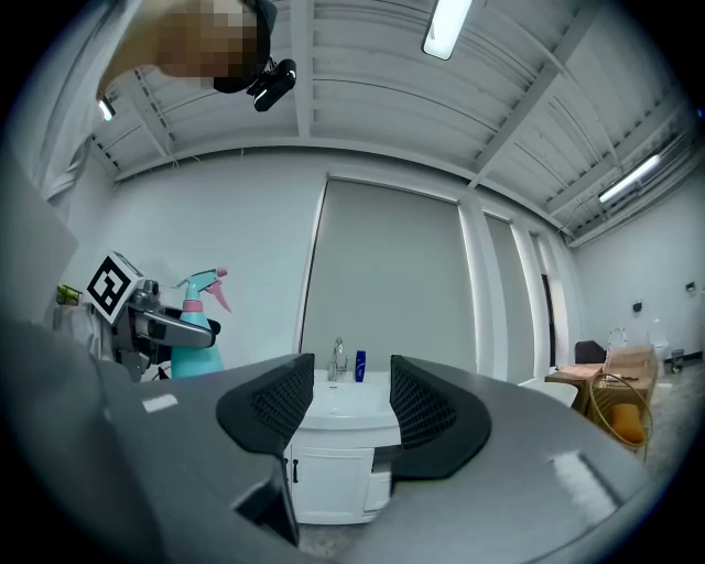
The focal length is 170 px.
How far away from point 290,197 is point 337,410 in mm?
1559

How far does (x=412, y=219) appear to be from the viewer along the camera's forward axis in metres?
1.587

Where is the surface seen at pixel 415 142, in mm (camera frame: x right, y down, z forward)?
(656, -1442, 1411)

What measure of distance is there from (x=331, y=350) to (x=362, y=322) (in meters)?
0.305

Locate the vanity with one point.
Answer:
[342, 462]

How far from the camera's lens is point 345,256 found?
134.7cm

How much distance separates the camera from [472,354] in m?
1.214

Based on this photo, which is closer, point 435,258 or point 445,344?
point 445,344

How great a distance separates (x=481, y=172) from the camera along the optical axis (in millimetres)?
1411

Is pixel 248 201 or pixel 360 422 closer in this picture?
pixel 360 422

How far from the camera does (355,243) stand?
1.398 m

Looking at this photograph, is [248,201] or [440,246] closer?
[248,201]

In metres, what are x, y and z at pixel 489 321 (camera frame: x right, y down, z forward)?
(1.192, 0.370, 1.203)

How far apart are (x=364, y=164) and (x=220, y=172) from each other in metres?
1.536

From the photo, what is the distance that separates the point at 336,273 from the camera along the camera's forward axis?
128.8cm

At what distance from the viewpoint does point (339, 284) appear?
1.262 metres

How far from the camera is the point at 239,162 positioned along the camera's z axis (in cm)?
137.7

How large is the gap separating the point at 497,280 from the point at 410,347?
1.078 meters
